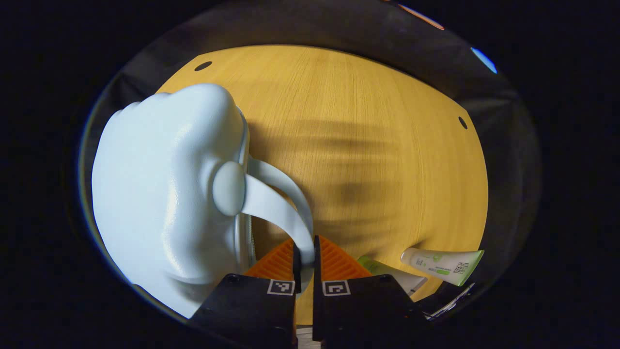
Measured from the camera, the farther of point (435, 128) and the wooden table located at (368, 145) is point (435, 128).
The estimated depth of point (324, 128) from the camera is 20.6 cm.
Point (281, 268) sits 8.8 cm from the camera.
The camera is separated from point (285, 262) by 9.6 cm.
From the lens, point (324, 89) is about 21.7 cm away.
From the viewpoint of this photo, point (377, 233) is 18.9 cm away.
